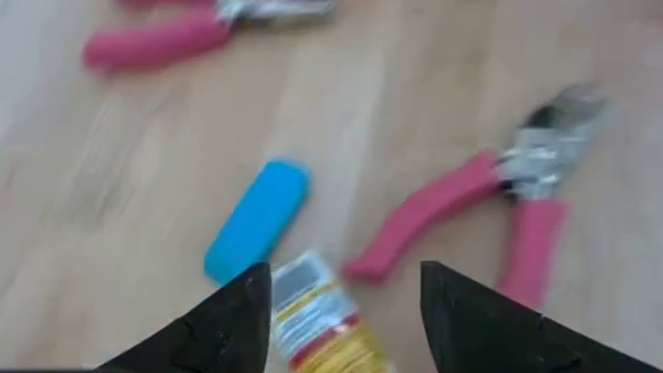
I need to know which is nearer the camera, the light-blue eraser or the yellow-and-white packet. The yellow-and-white packet is in front.
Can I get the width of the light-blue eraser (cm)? Around 2.2 centimeters, I'd say.
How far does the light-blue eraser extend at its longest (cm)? Best guess, 5.8 centimeters.
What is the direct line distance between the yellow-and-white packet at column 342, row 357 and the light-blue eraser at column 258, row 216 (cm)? About 6.3 centimeters, straight-line.
